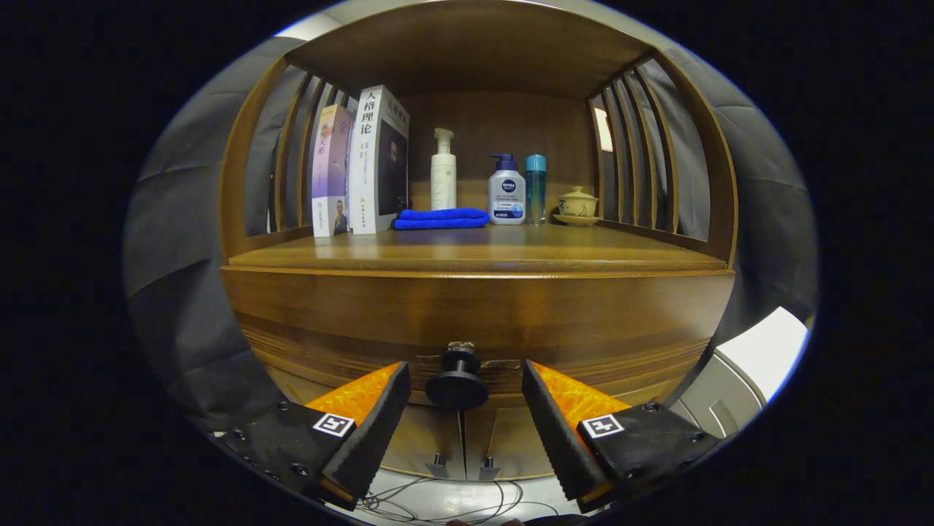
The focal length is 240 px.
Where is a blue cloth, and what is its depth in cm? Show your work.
Pixel: (458, 218)
Endpoints: (395, 220), (488, 217)
Apparent size = sqrt((488 - 395)**2 + (220 - 217)**2) = 93 px
Real size ~ 13.1 cm
Distance from the camera = focal length * real size / apparent size = 240 * 13.1 / 93 = 33.8 cm
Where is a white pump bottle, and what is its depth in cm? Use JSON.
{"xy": [442, 159], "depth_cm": 35.1}
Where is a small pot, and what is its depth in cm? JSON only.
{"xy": [575, 203], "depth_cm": 37.2}
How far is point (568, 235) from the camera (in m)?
0.263
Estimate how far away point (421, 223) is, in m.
0.314
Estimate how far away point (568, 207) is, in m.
0.382
